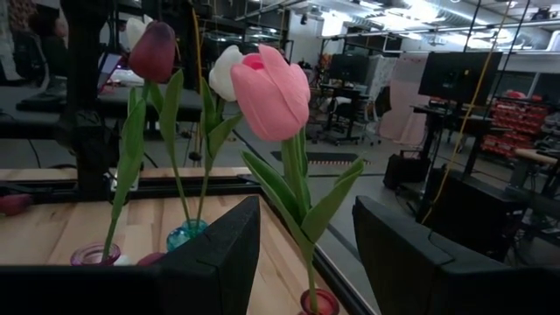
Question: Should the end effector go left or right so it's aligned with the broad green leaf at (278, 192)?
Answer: Left

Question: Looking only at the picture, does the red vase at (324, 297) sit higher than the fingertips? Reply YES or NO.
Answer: NO

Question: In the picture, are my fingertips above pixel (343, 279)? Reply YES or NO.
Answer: YES

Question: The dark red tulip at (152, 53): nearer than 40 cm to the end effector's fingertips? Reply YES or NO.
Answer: YES

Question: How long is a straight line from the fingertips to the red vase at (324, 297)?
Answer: 20.6 cm

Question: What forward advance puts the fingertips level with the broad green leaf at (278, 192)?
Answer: 7.0 cm

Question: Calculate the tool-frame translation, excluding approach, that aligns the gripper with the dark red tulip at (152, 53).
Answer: 10.9 cm left; 5.4 cm up

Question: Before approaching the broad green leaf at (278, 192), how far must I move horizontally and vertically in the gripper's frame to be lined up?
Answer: 1.3 cm left; 3.1 cm down

